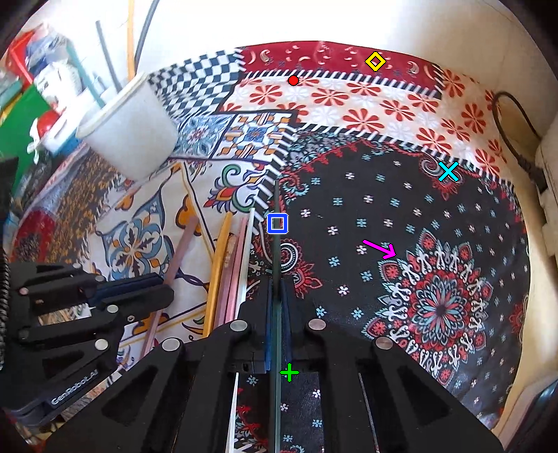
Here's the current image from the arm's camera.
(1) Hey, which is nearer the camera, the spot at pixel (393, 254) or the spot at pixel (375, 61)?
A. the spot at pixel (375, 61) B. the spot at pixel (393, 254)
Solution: B. the spot at pixel (393, 254)
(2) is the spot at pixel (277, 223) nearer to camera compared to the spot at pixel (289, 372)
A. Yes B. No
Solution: B. No
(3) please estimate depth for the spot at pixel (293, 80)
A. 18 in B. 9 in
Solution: B. 9 in
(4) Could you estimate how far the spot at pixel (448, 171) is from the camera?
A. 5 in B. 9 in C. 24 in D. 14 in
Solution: A. 5 in
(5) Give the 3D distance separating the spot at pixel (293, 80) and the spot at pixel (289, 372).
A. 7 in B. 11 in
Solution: B. 11 in
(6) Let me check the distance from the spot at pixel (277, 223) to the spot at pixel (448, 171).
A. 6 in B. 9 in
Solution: A. 6 in
